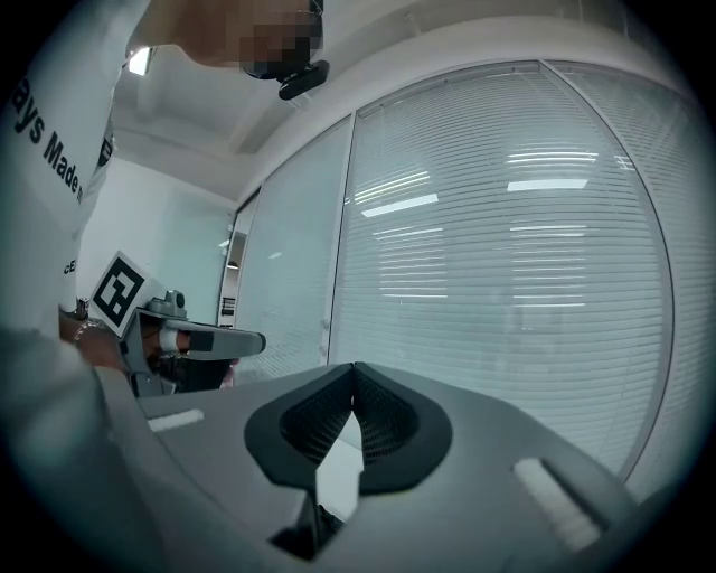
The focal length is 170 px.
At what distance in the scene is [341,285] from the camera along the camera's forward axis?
61.8 centimetres

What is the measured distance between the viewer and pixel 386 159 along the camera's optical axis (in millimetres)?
618

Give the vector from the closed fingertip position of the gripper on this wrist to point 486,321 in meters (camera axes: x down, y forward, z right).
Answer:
(0.039, 0.236, 0.314)

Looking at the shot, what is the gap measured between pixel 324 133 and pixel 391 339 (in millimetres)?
1445

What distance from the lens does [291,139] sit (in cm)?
141.8

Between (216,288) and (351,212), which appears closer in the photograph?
(351,212)

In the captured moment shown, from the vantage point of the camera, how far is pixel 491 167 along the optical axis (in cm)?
37.1

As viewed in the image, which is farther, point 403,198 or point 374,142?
point 374,142

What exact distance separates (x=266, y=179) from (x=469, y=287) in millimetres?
2095

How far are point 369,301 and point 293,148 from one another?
166.6cm

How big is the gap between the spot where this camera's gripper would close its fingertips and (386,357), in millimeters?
412

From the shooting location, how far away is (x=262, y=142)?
221.7 centimetres

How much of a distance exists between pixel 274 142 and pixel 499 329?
2928 millimetres

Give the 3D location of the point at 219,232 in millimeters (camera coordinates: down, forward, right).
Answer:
(-758, 2051, -2039)

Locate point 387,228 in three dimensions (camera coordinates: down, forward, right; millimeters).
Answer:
(-183, 549, 102)

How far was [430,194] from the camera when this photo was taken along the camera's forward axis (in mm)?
480

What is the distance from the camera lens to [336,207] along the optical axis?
746 mm

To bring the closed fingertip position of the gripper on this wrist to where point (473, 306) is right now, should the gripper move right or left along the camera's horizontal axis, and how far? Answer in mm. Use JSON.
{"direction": "right", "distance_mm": 292}

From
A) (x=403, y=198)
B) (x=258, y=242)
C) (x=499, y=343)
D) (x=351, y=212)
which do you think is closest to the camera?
(x=499, y=343)

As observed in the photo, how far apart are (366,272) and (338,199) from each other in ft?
1.362

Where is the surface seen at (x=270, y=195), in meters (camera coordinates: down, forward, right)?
(-0.808, 1.352, -0.800)

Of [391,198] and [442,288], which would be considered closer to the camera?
[442,288]

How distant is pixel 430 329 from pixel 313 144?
4.793ft

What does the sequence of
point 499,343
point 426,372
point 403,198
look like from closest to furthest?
point 499,343 < point 426,372 < point 403,198

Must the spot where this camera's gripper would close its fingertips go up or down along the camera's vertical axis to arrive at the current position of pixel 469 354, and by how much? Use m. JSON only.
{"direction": "down", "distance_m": 0.119}

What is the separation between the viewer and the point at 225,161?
2037 mm

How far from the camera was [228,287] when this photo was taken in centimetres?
224.8
